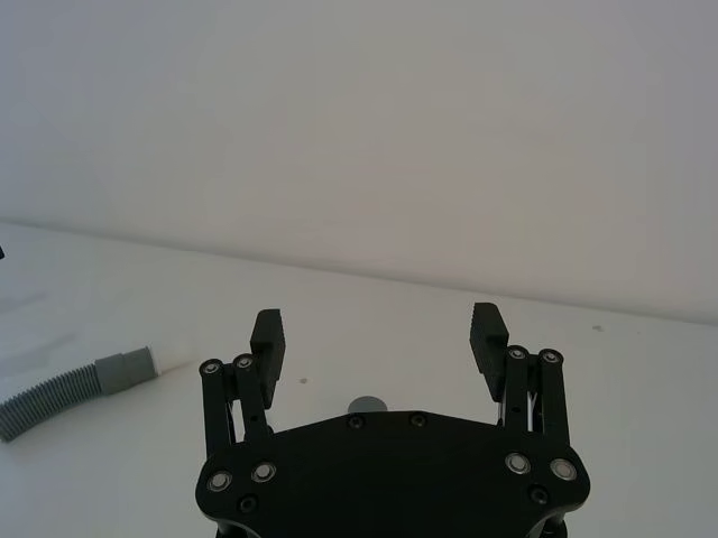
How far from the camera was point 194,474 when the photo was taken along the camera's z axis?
28.9 cm

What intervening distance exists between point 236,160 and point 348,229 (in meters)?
0.15

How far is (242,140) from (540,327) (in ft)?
1.23

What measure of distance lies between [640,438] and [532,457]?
0.938 ft

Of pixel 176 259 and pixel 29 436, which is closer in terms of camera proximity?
pixel 29 436

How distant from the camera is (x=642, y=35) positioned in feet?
1.21

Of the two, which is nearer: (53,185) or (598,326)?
(598,326)

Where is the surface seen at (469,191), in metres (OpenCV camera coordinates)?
(0.114, -0.082, 0.463)

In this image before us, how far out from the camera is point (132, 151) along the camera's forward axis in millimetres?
538

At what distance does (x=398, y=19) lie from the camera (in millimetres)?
404

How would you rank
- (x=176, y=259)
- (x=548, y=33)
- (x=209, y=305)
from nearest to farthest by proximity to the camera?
1. (x=548, y=33)
2. (x=209, y=305)
3. (x=176, y=259)

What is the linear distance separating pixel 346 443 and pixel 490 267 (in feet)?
1.36

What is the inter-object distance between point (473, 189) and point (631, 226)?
0.530 ft

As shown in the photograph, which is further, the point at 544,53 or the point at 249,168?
the point at 249,168

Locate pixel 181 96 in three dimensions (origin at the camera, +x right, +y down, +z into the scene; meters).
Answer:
(-0.201, -0.192, 0.488)

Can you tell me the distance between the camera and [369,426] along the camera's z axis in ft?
0.39

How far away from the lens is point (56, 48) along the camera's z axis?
49.5 cm

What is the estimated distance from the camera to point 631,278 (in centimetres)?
46.8

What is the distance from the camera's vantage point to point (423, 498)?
100mm

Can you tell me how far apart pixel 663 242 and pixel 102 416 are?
1.746ft

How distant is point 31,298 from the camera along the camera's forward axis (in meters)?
0.45

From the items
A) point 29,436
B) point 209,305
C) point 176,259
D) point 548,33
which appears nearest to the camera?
point 29,436

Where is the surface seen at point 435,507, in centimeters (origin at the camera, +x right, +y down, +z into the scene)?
(1.7, 5.3, 9.8)
